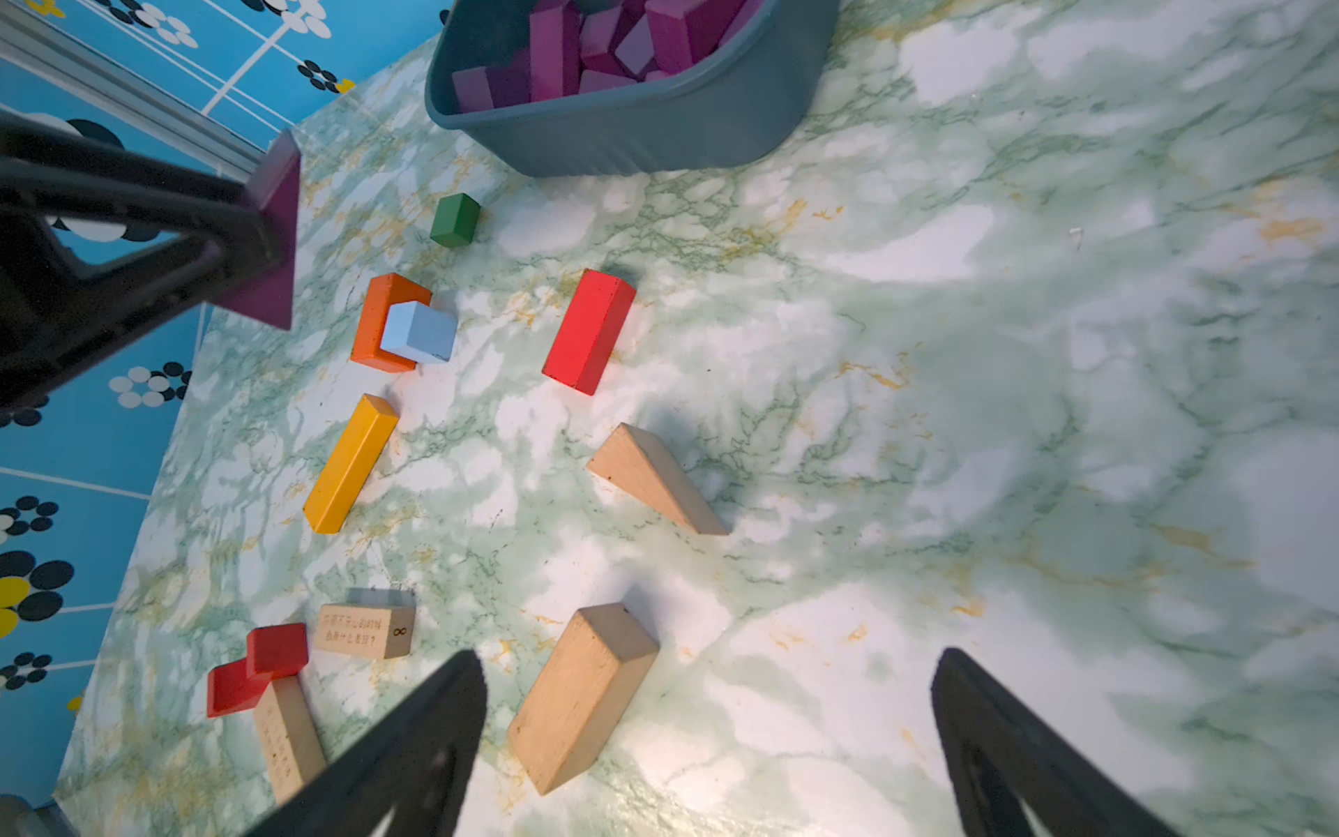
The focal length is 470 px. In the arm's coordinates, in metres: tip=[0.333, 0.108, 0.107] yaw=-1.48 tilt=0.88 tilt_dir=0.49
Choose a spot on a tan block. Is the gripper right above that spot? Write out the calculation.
Tan block: pixel (583, 696)
Going straight down, the gripper lands at: (803, 633)
Offset right in the image ≈ -0.079 m
Offset up in the image ≈ -0.023 m
Image right, in the arm's axes = (cos(yaw), sin(yaw)) = (cos(-1.48), sin(-1.48)) = (0.091, -0.996)
Image up, in the arm's axes = (-sin(yaw), cos(yaw)) = (0.996, 0.091)
Move = offset right × image right + offset up × image up = -0.079 × (0.091, -0.996) + (-0.023) × (0.996, 0.091) = (-0.030, 0.077) m
Target = tip + move = (0.333, 0.108) + (-0.030, 0.077) = (0.303, 0.185) m
Length of the move = √((-0.030)² + 0.077²) = 0.083 m
Lined up (within 0.02 m)? 0.083 ≥ 0.02, so no
